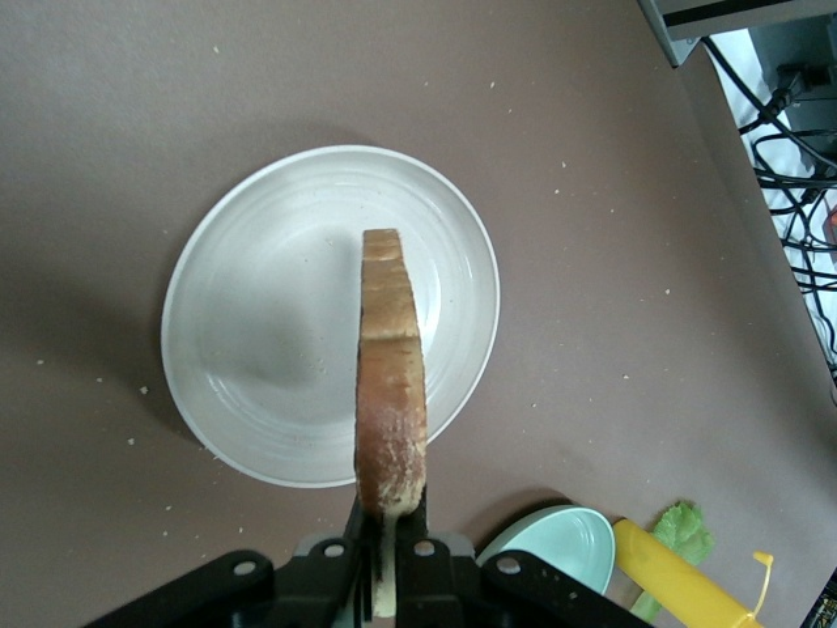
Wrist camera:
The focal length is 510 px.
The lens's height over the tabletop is 27.6 cm.
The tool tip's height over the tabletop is 15.6 cm.
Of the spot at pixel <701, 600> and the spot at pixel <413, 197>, the spot at pixel <413, 197> is lower.
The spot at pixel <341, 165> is 1.6 cm above the tabletop.
